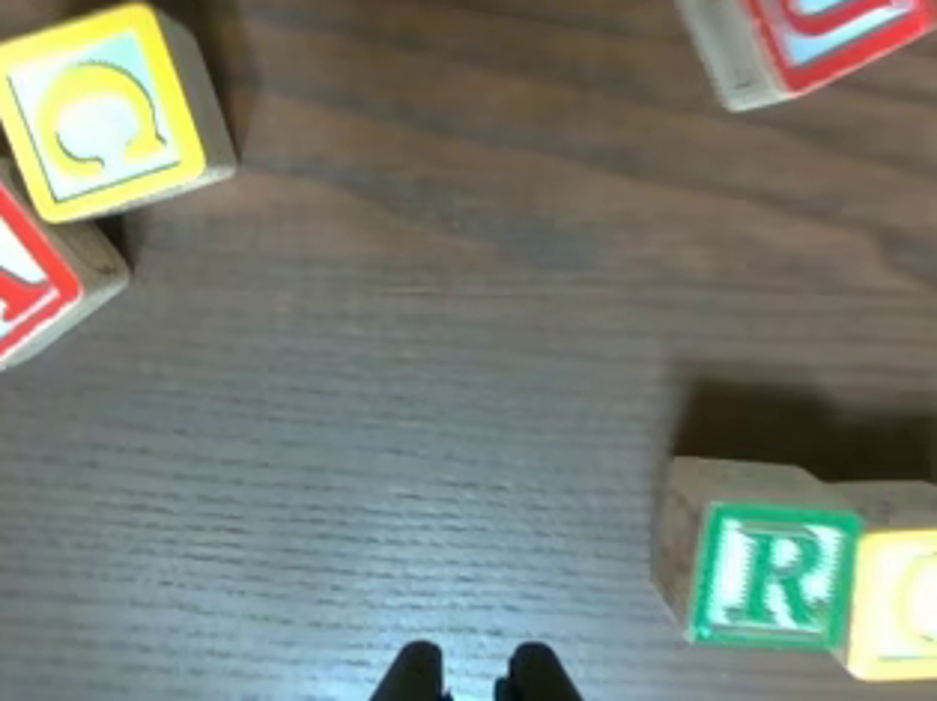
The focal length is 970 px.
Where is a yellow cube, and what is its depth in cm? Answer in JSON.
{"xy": [96, 82], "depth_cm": 15.8}
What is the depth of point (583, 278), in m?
0.20
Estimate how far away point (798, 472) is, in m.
0.20
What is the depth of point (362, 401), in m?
0.20
